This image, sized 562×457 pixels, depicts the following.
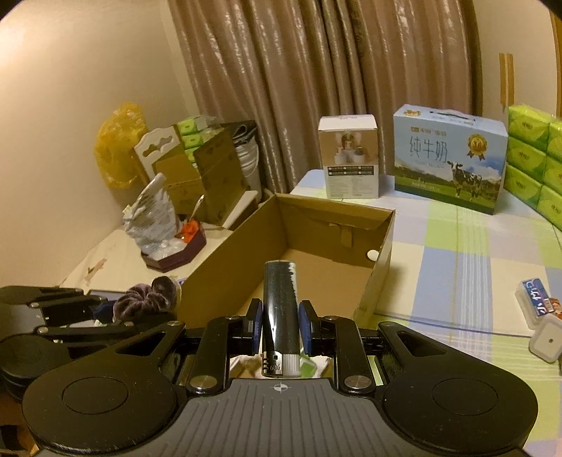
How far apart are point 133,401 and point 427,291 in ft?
1.456

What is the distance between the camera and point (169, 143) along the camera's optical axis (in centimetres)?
135.7

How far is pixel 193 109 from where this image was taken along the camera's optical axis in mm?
1725

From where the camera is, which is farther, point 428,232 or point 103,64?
point 103,64

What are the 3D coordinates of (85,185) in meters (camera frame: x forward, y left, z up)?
(1.201, 1.128, 0.342)

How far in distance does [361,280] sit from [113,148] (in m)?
1.379

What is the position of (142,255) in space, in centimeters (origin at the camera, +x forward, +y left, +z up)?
(104.0, 59.3, -5.2)

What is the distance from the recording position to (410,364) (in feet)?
0.199

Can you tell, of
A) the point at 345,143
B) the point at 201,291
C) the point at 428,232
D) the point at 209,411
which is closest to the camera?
the point at 209,411

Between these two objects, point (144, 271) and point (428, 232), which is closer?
point (428, 232)

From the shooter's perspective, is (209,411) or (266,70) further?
(266,70)

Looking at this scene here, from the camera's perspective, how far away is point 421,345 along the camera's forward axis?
7.2 centimetres

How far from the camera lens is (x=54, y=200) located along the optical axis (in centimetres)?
104.3

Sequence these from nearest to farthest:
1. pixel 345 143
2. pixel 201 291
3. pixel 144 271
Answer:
1. pixel 201 291
2. pixel 345 143
3. pixel 144 271

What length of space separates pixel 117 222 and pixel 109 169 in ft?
1.215

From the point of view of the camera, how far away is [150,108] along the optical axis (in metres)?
1.473

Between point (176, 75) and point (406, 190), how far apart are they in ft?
6.037

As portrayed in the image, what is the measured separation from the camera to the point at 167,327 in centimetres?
8.7

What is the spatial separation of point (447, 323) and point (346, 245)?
0.216 m

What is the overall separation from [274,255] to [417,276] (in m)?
0.267

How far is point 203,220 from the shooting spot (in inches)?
48.37

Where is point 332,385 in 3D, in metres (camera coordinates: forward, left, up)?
(0.058, -0.013, -0.035)

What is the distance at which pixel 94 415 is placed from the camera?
37 mm
